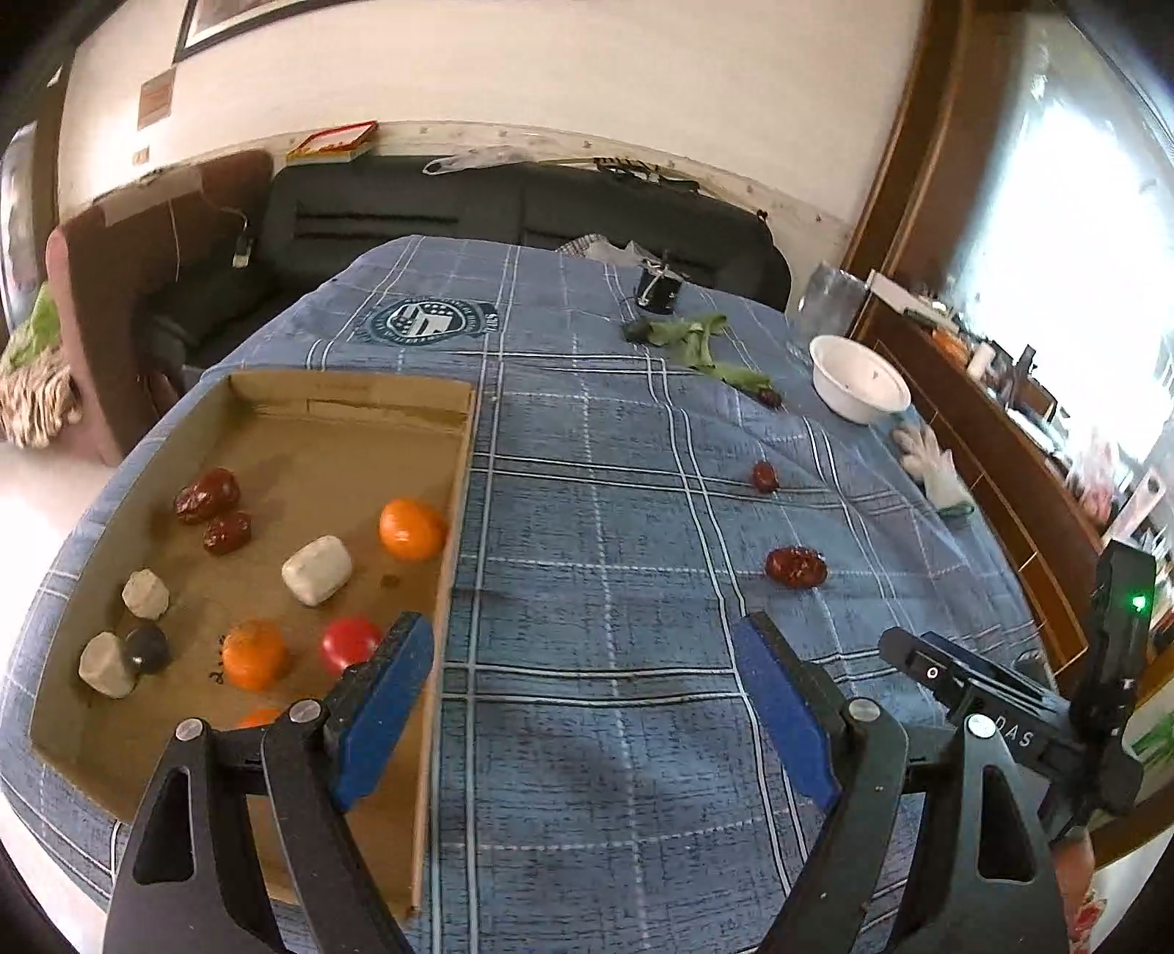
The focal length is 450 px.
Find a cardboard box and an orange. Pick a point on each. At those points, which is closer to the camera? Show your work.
Cardboard box: at (320, 448), depth ≈ 26.4 cm
Orange: at (413, 531), depth ≈ 21.0 cm
Depths: 21.0 < 26.4
Answer: orange
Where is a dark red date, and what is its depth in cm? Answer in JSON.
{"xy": [797, 568], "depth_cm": 26.6}
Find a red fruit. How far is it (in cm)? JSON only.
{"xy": [352, 641], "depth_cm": 16.0}
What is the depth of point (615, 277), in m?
0.631
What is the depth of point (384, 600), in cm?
20.2
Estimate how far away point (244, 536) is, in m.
0.194
